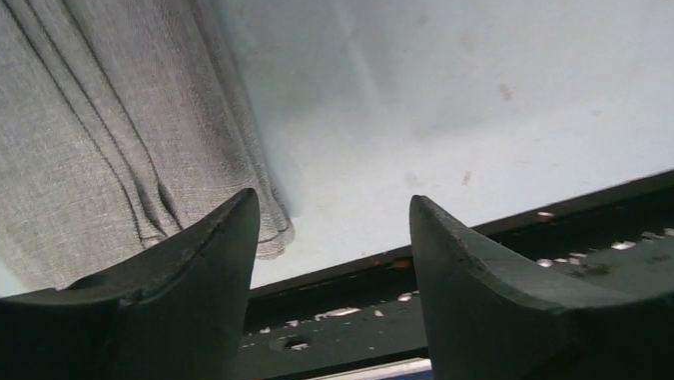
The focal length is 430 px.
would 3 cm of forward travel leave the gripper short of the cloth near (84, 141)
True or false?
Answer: True.
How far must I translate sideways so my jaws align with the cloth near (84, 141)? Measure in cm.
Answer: 10.9 left
